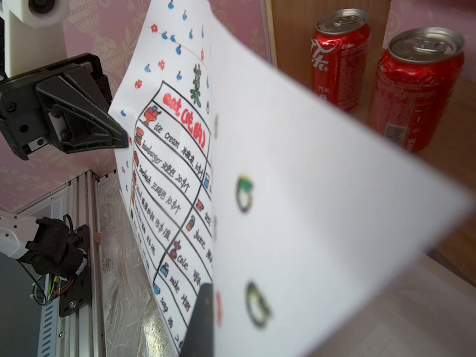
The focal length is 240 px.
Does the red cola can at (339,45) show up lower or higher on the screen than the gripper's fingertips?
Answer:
The red cola can at (339,45) is higher in the picture.
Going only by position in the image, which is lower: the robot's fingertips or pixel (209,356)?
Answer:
In the image, pixel (209,356) appears lower than the robot's fingertips.
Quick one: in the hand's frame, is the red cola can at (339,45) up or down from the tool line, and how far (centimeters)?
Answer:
The up/down offset of the red cola can at (339,45) from the tool axis, in the gripper frame, is 7.3 cm up.
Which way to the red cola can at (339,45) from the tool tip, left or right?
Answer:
Horizontally, the red cola can at (339,45) is offset from the gripper to the right.
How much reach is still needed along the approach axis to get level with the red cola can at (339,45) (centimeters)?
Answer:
The forward offset of the red cola can at (339,45) from the gripper's fingertips along the tool axis is 24.4 cm.
